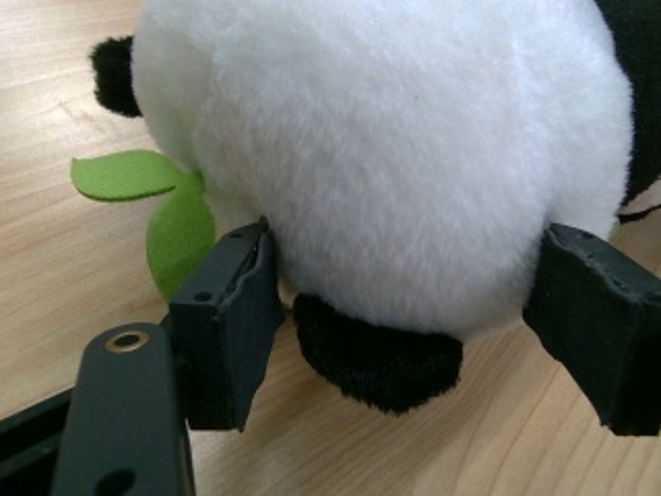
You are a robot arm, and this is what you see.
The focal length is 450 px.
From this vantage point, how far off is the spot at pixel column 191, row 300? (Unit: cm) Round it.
7
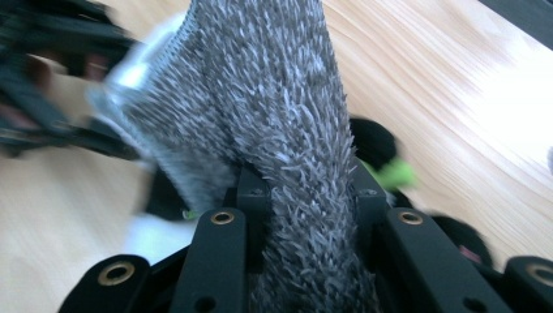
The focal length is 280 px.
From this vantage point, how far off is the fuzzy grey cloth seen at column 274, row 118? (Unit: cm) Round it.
8
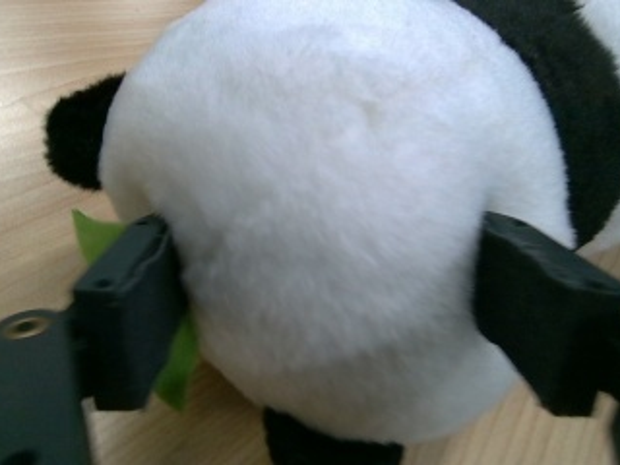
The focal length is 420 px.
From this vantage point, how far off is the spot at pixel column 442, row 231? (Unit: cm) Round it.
9
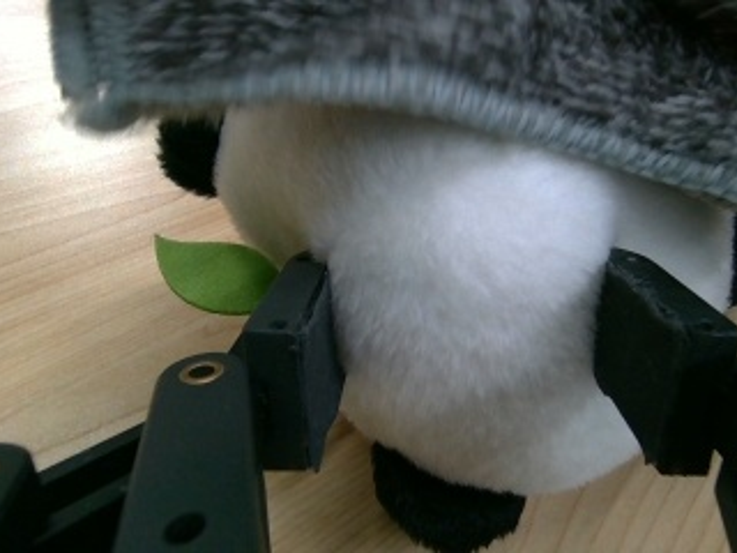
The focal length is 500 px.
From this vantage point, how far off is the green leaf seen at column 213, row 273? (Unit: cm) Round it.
16
